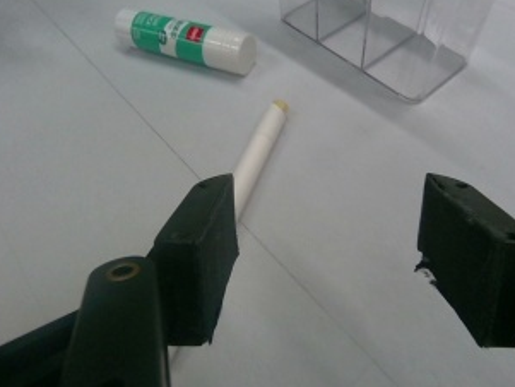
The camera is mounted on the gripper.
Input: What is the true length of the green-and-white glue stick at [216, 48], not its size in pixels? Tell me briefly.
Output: Probably 3.9 inches.
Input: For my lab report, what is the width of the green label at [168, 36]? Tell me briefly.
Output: 0.8 inches, roughly.
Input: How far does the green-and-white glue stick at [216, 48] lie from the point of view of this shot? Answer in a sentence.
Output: It's about 9.0 inches away.
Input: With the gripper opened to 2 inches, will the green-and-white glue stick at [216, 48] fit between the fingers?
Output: Yep.
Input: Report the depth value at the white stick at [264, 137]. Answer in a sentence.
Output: I'd estimate 7.8 inches.
